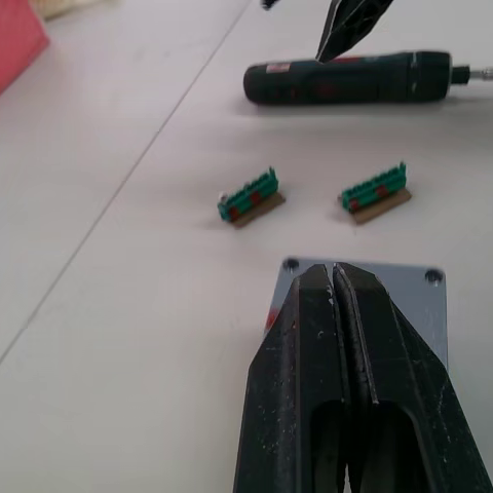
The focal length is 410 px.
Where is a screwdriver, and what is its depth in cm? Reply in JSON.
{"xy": [408, 76], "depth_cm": 32.2}
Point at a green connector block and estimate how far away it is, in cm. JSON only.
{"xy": [239, 202], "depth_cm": 28.0}
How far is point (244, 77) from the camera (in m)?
0.36
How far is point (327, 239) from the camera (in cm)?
26.8
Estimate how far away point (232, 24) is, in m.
0.48
